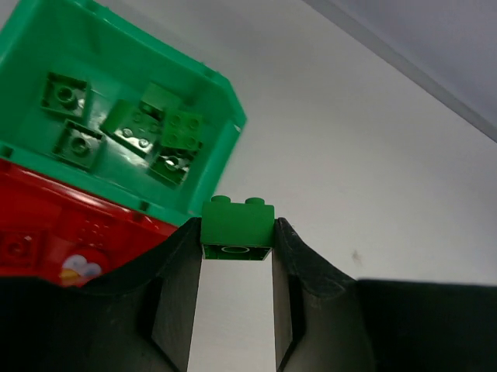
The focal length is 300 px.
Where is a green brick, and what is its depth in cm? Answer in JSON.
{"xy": [237, 230], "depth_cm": 13.0}
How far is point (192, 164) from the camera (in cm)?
28.2
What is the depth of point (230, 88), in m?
0.249
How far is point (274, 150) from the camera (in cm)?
34.8
